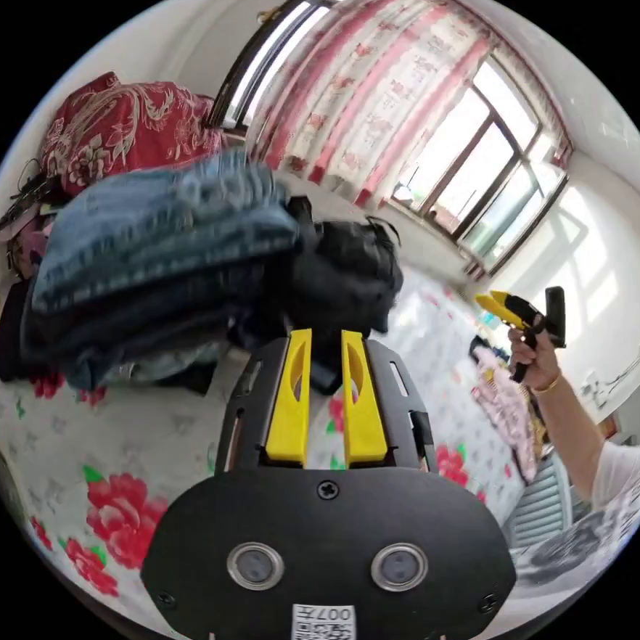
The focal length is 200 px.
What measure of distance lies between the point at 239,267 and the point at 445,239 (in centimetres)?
278.4

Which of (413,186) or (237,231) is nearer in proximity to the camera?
(237,231)

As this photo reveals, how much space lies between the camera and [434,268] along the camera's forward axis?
8.124ft

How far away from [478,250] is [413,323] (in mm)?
2383

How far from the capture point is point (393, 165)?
4.715 ft

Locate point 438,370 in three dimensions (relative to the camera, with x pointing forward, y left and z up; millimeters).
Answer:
(946, -627, -262)

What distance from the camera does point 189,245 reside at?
21.0 cm

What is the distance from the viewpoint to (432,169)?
1.83 meters

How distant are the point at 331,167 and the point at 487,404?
2.11 meters

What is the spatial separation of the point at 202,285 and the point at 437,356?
1173mm

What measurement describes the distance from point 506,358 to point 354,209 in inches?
83.56

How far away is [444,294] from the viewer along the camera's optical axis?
2098mm

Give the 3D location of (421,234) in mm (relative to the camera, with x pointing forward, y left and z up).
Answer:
(2125, -1193, 1028)

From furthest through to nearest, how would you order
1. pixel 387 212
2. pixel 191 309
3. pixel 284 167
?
pixel 387 212
pixel 284 167
pixel 191 309

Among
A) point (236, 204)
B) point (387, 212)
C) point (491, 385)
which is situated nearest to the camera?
point (236, 204)

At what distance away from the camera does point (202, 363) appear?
0.39 m

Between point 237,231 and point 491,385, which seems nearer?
point 237,231

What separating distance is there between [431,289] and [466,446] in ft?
5.44

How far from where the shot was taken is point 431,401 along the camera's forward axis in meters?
0.75

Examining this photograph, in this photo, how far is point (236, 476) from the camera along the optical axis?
0.150 ft

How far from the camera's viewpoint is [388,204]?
1.86 m

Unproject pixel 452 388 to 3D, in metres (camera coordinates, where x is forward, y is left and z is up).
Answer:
(0.887, -0.690, -0.352)

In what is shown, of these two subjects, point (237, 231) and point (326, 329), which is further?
point (326, 329)
